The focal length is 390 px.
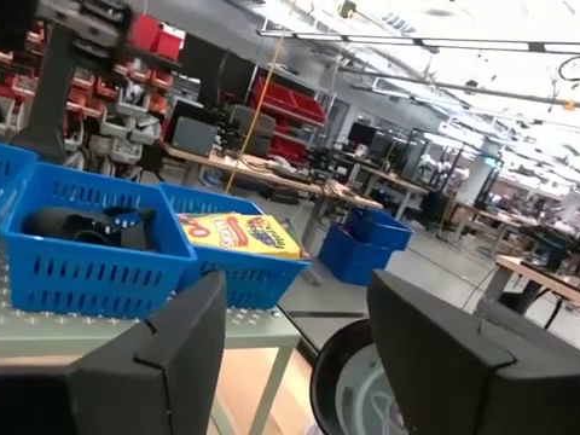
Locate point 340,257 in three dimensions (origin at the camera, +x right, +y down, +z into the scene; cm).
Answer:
(40.6, 33.5, 325.9)

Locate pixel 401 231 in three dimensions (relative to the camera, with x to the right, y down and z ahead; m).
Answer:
(0.918, 0.116, 3.306)

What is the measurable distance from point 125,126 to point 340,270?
2011mm

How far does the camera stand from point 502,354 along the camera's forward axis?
0.063m

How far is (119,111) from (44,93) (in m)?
1.572

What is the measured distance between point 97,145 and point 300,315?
59.68 inches

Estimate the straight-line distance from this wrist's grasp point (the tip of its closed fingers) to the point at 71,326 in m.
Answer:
0.187

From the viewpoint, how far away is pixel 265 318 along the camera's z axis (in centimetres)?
32.9

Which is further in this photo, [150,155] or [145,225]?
[150,155]

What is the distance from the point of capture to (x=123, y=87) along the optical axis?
194.5cm

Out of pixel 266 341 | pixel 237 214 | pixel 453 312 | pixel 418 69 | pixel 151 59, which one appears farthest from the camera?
pixel 418 69

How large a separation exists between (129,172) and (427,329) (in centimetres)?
223.7

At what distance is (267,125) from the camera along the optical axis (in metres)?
3.461

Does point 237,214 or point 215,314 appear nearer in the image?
point 215,314

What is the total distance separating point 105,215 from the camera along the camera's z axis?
0.327m

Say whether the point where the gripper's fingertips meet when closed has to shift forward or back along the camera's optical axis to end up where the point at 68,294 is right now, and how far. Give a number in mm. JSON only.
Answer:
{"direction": "forward", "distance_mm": 117}

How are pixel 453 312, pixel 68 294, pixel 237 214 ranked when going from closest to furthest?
1. pixel 453 312
2. pixel 68 294
3. pixel 237 214

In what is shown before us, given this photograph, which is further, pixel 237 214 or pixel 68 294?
pixel 237 214

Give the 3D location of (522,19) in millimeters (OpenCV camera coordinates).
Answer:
(2008, -1715, 3512)

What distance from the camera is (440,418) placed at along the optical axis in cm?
7.3

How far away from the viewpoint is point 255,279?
31.6 cm

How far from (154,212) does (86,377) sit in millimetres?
327

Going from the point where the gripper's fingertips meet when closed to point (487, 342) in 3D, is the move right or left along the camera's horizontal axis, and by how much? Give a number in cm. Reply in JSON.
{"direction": "right", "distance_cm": 3.1}

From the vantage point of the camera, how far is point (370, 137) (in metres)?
5.045

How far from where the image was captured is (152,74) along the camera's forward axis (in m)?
2.036

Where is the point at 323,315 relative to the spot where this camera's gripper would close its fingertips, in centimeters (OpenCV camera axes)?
(20.5, 61.2, 240.0)
